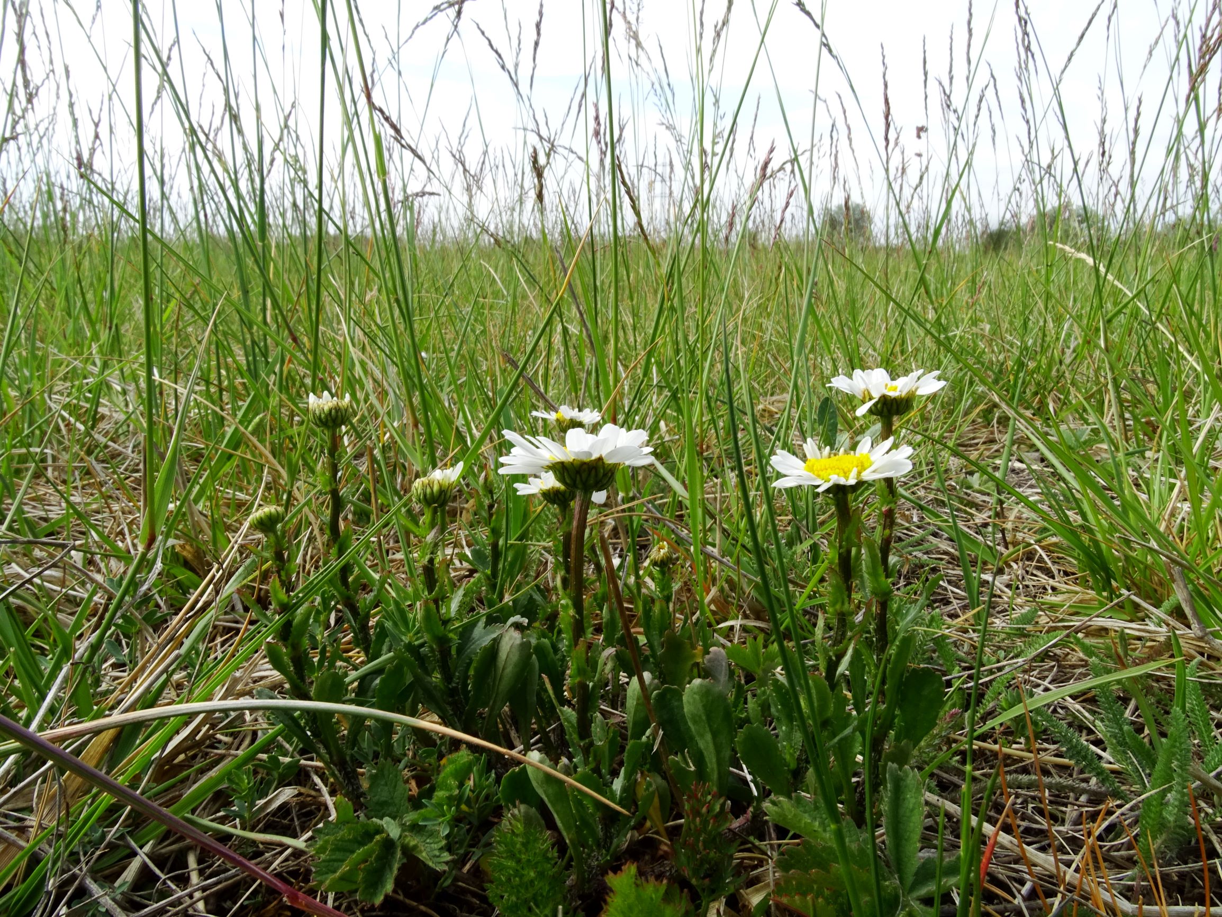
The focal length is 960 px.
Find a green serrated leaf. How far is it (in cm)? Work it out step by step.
Pixel: (903, 820)
Edges: (903, 768), (904, 890)
Apparent span = sqrt((904 - 903)^2 + (890 - 768)^2) = 122 px
Actual span: about 2.8 cm
Distance from the camera = focal length * actual span / apparent span = 960 * 2.8 / 122 = 22.0 cm
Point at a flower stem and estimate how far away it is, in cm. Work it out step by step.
Pixel: (578, 611)
Edges: (578, 492), (583, 738)
Apparent span = sqrt((583 - 578)^2 + (738 - 492)^2) = 246 px
Actual span: about 6.4 cm
Distance from the camera = focal length * actual span / apparent span = 960 * 6.4 / 246 = 25.0 cm
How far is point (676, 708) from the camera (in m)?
0.254
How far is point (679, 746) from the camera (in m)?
0.257
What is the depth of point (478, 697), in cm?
26.6
